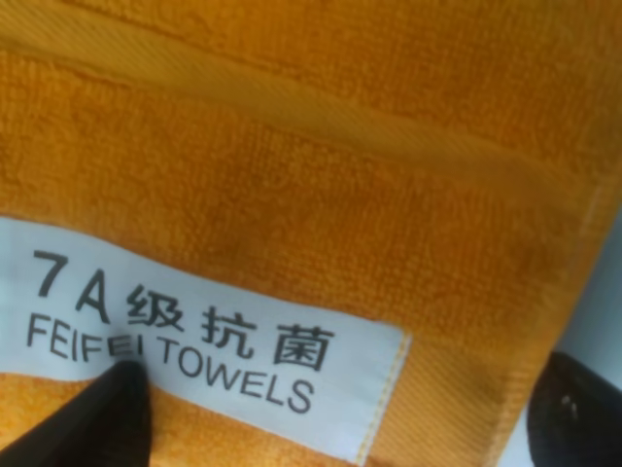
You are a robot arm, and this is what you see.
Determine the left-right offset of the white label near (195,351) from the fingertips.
2.4 cm to the left, approximately.
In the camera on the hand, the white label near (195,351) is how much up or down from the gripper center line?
It's 1.8 cm up.
